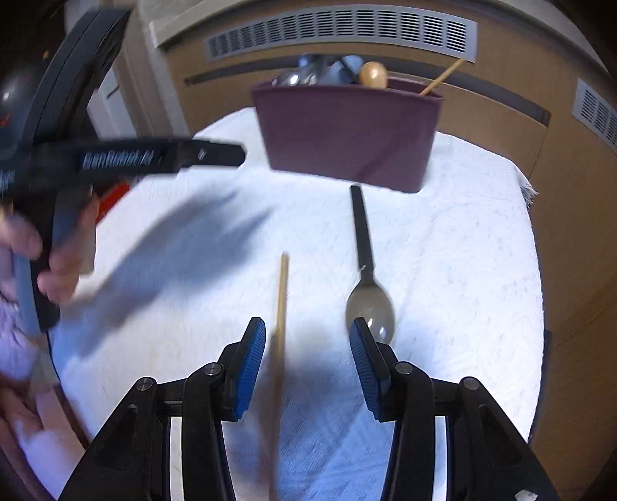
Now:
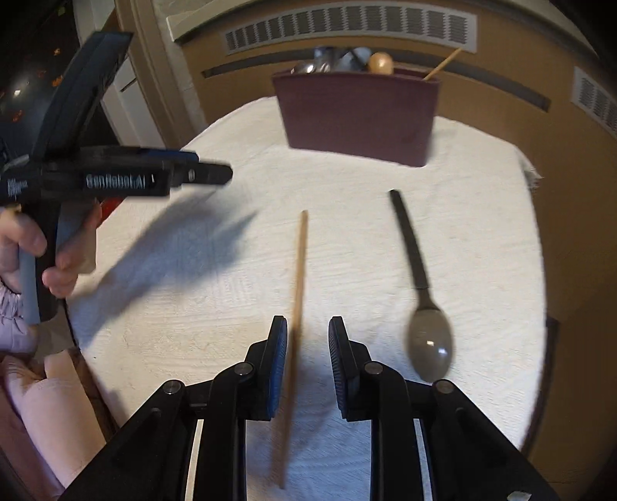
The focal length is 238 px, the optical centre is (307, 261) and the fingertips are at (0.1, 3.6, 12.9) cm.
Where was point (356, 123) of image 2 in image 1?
[345, 143]
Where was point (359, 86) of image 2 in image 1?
[349, 101]
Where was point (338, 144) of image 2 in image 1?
[324, 167]
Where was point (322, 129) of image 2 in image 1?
[306, 150]
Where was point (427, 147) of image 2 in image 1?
[424, 170]
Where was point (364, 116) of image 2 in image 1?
[354, 136]
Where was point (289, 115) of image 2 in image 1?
[270, 133]
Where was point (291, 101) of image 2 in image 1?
[272, 117]
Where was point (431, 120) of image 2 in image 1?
[429, 140]
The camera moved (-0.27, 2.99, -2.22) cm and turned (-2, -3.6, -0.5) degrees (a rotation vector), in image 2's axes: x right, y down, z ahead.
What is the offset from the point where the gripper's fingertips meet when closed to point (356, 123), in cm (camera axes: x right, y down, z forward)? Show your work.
In image 1: (345, 143)
Lens distortion: too large to triangulate
Depth ~ 22.0 cm
Right of the camera ~ 5.3 cm
Down from the camera ~ -14.9 cm
From the fingertips = (right, down, depth) - fingertips = (5.3, -14.9, 22.0) - (0.1, 3.6, 12.9) = (5.2, -18.5, 9.1) cm
Between the fingers? no
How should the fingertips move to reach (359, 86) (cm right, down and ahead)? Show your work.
In image 1: (349, 101)
Lens distortion: too large to triangulate
Depth ~ 18.3 cm
Right of the camera ~ 5.1 cm
Down from the camera ~ -17.2 cm
From the fingertips = (right, down, depth) - fingertips = (5.1, -17.2, 18.3) - (0.1, 3.6, 12.9) = (5.0, -20.8, 5.4) cm
Between the fingers? no
